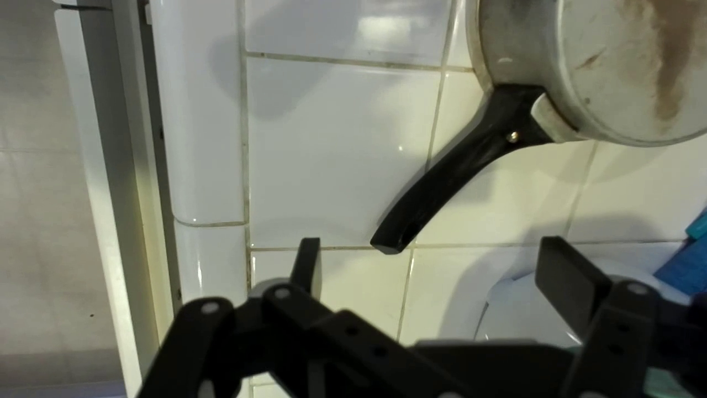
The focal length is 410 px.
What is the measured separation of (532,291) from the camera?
0.292 meters

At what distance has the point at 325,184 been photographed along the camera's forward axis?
0.760ft

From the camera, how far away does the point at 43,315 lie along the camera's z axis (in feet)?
4.224

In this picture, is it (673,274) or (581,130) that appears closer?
(581,130)

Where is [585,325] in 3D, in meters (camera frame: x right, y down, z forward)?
(0.072, 0.039, 0.127)

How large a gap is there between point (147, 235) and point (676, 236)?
0.405 metres

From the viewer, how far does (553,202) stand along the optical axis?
270mm

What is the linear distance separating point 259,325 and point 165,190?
246 millimetres

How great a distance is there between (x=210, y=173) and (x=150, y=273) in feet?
0.534

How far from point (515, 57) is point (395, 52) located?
5.8 centimetres

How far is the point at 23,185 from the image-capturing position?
1117 millimetres

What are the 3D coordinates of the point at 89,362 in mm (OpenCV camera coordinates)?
(-919, 550, 1392)

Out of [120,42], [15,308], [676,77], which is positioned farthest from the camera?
[15,308]

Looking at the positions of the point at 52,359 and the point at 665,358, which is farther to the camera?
the point at 52,359

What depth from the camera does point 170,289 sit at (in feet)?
1.163

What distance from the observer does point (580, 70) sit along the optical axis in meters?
0.171

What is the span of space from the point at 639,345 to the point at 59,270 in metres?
1.516

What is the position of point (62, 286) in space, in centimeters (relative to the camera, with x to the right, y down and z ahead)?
(-91.7, 26.1, 126.3)

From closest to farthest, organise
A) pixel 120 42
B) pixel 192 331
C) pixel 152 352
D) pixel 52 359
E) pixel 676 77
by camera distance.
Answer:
pixel 192 331 → pixel 676 77 → pixel 120 42 → pixel 152 352 → pixel 52 359

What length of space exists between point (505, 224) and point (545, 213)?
2.9cm

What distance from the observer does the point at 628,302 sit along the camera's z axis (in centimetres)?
10.8

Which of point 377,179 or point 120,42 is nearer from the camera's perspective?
point 377,179

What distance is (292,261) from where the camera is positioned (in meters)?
0.249
